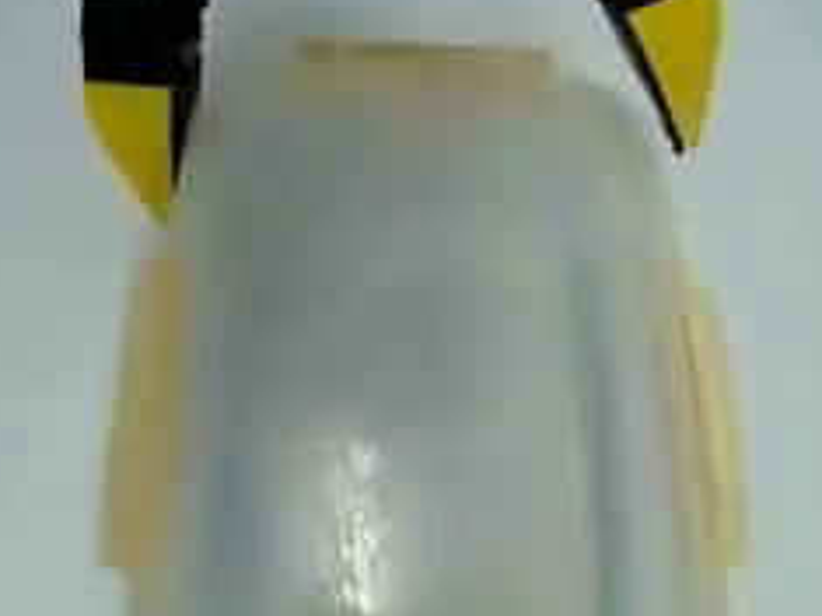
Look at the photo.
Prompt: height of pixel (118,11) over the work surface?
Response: Its height is 10.1 cm.

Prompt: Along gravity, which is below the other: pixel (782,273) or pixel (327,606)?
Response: Pixel (782,273) is lower.

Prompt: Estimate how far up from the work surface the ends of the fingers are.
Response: I'd estimate 6.1 cm.

